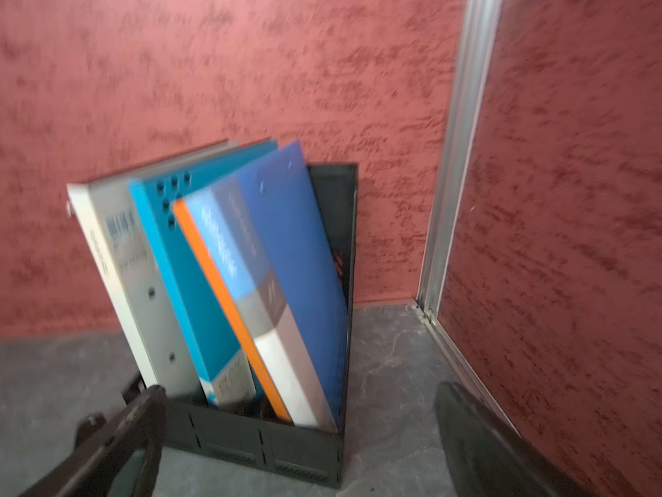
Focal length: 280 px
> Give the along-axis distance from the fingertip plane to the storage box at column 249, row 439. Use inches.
~4.7 in
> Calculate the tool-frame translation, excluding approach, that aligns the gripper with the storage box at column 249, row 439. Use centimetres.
Left 5.7 cm, down 22.5 cm
